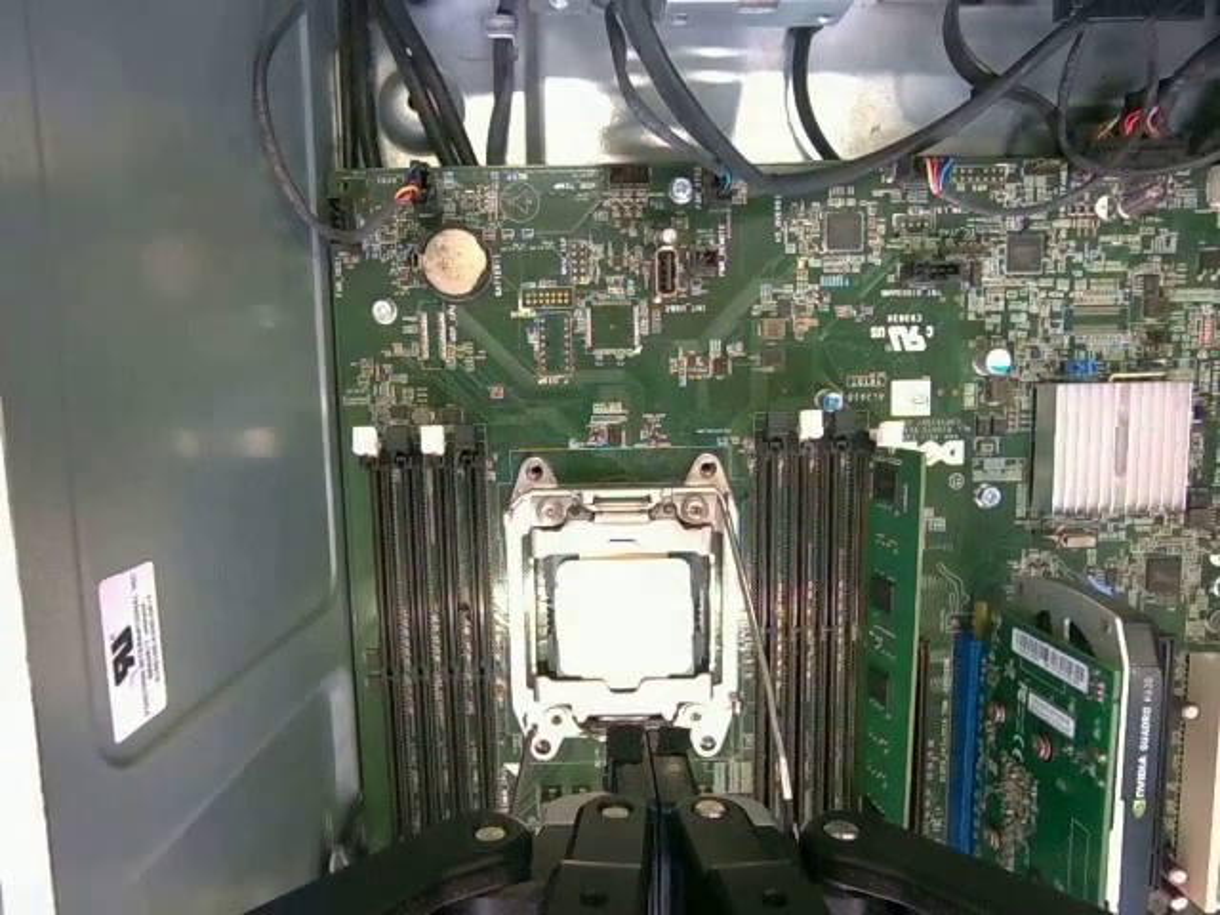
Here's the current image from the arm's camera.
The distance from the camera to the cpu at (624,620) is 24cm.
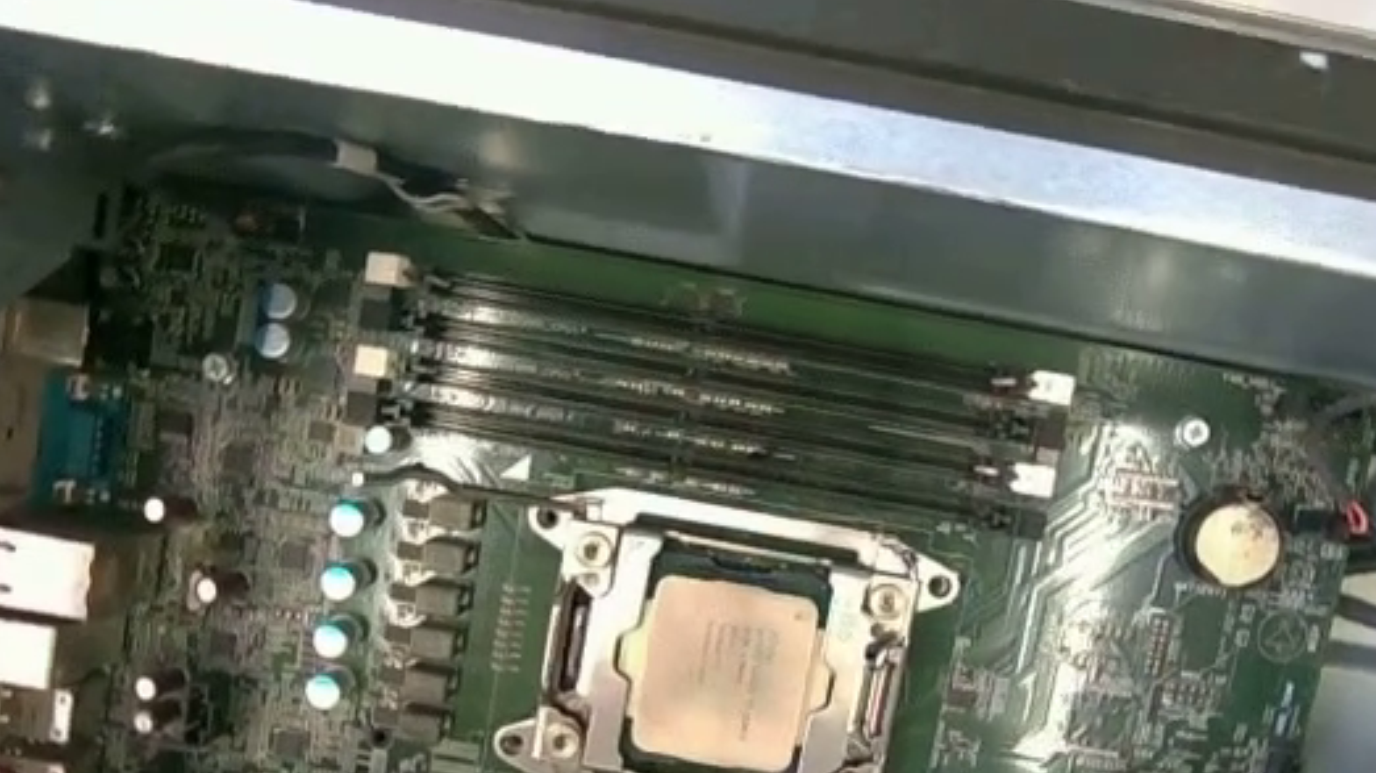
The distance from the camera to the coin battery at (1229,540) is 24cm.
